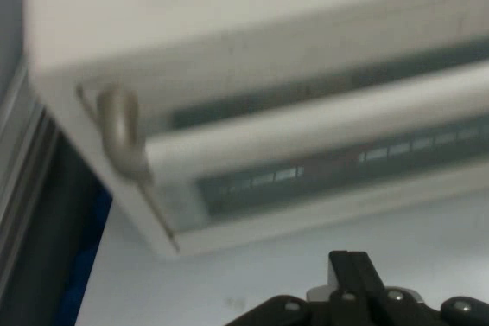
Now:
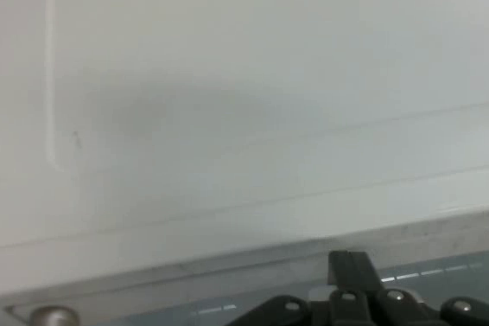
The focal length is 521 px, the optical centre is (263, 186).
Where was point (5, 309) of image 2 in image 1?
[77, 90]
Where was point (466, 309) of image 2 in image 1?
on the gripper
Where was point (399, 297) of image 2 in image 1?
on the gripper
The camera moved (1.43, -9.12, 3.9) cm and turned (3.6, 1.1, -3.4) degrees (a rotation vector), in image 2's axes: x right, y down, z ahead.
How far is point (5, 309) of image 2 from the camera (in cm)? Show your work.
Same point in image 1: (77, 90)
Lens distortion: small
With the camera's turn undone = (77, 90) rotated by (-3.6, -1.1, 3.4) degrees = (73, 112)
Disparity in y = 112 - 309 = -197 px
Pixels from centre = 112 - 186 = -74 px
Depth = (focal length * move down - pixels from centre * move ahead) / disparity = (521 * (-9.12) - (-74) * 3.9) / (-197) = (-4751.52 - (-288.6)) / (-197) = -4462.92 / (-197) = 22.7 cm
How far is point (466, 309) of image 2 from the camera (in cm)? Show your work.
Same point in image 1: it moves with the camera, so can't triangulate
Depth by eye ≈ 13.4 cm
